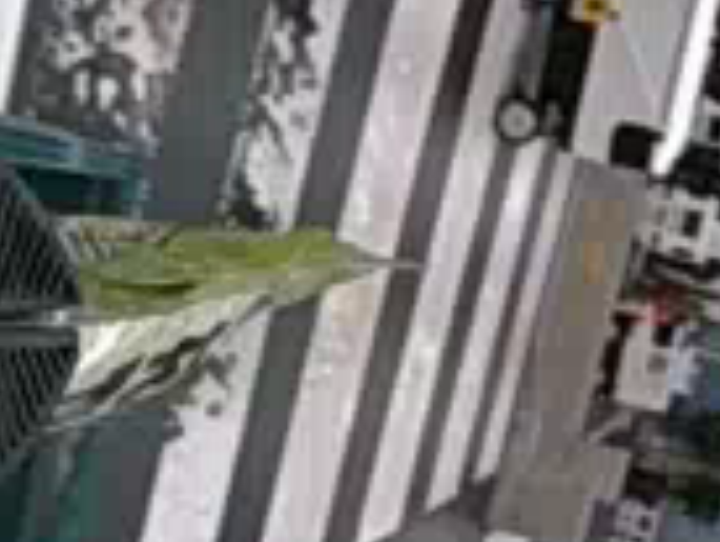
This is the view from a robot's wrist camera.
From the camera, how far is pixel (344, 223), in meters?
about 3.210 m
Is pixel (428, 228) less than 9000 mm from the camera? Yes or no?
yes
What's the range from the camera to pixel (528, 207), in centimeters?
about 540.2 cm
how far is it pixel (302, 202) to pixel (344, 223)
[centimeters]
about 31.3 cm
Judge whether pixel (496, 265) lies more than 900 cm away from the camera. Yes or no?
no
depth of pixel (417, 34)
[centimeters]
about 340.5 cm
